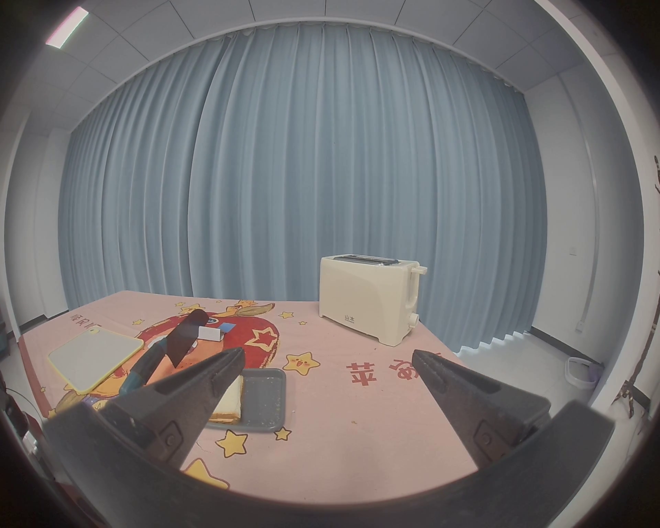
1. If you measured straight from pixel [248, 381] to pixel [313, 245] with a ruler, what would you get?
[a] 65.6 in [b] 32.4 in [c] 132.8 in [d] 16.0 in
b
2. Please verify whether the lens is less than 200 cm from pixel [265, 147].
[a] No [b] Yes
b
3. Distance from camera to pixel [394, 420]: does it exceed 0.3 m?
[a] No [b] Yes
a
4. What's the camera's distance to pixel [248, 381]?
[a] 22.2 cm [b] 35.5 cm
a
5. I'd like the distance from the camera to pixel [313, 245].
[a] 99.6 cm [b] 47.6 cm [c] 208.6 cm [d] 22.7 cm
a
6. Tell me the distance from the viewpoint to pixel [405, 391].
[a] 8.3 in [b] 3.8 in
a
